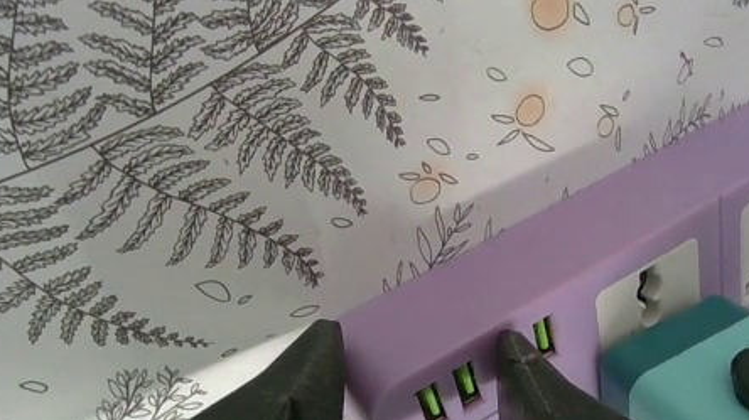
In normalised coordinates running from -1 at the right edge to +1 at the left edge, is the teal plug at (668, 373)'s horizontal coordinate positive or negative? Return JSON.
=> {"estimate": "negative"}
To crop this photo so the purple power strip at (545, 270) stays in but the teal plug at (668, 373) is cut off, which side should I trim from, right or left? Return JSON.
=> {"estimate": "right"}
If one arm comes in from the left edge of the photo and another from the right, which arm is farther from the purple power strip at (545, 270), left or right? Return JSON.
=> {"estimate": "left"}
